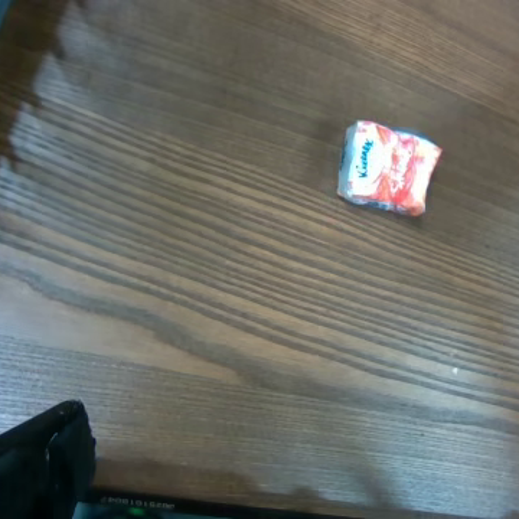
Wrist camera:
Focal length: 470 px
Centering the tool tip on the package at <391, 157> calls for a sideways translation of 5.2 centimeters right.
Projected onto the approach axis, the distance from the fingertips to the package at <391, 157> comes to 26.2 centimeters.
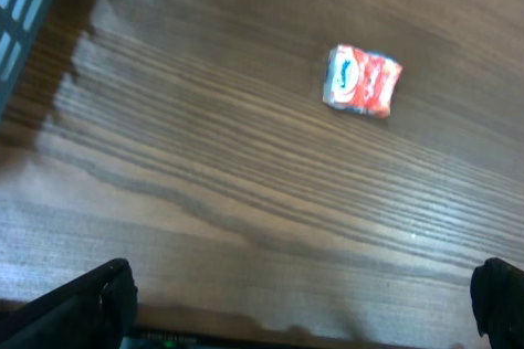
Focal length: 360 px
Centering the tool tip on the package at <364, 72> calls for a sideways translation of 5.2 centimeters right.
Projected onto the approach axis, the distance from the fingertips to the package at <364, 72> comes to 26.3 centimeters.
